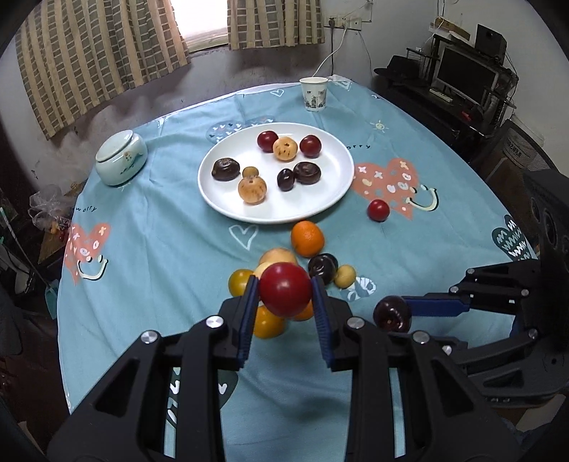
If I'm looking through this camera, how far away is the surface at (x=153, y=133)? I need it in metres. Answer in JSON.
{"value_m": 0.496}
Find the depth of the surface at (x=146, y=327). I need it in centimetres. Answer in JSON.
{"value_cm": 22.4}
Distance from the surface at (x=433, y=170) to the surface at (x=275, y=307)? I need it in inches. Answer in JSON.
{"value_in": 16.8}
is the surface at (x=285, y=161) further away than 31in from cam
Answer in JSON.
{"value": false}
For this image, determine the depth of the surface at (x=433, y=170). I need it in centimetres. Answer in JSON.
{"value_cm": 36.0}
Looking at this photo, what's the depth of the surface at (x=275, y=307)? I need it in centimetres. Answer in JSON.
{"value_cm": 11.0}
